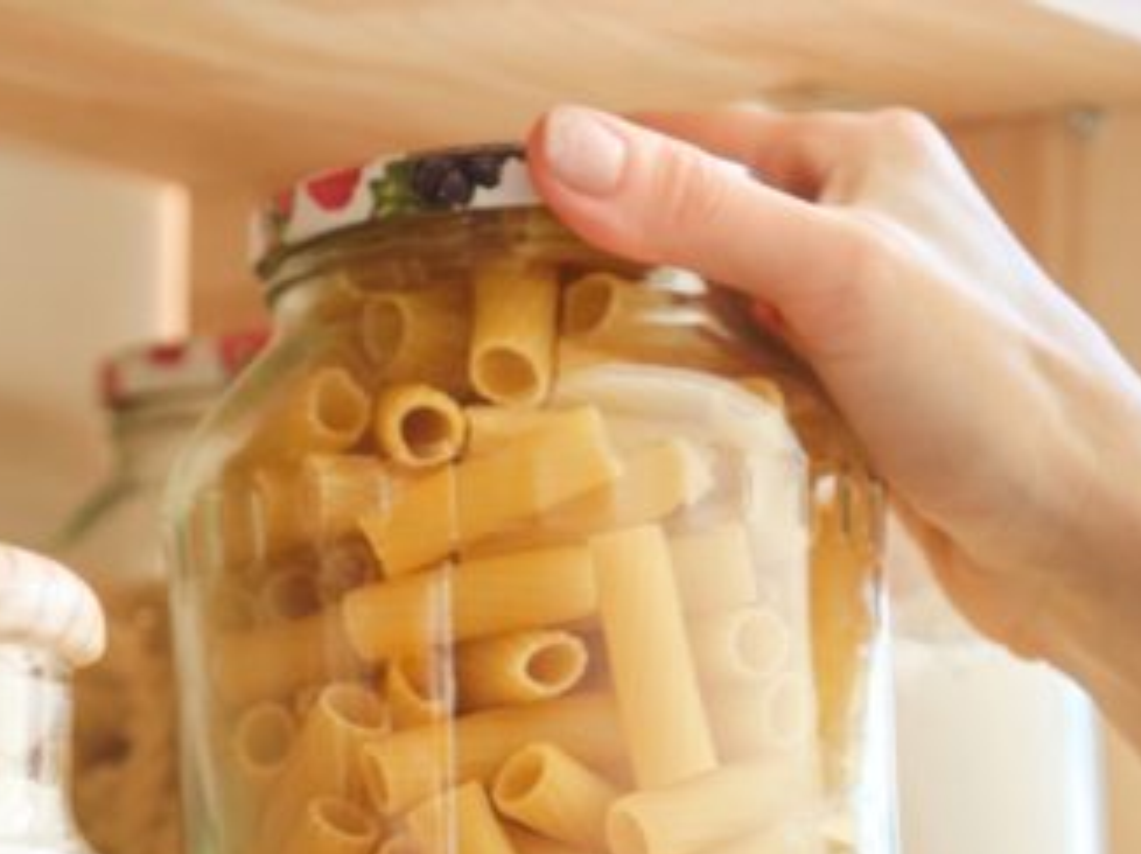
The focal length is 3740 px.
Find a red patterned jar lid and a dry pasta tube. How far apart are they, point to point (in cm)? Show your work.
Red patterned jar lid: at (390, 194), depth ~ 60.8 cm
Dry pasta tube: at (652, 659), depth ~ 58.5 cm
Gap in the image plane ~ 8.8 cm
Depth gap = 60.8 - 58.5 = 2.3 cm
Total distance = sqrt(gap in the image plane**2 + depth gap**2) = sqrt(8.8**2 + 2.3**2) = 9.1 cm
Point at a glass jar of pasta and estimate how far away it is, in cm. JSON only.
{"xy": [537, 715], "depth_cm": 58.7}
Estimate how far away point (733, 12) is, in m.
0.72
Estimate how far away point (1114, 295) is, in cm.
79.5
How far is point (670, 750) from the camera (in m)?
0.58
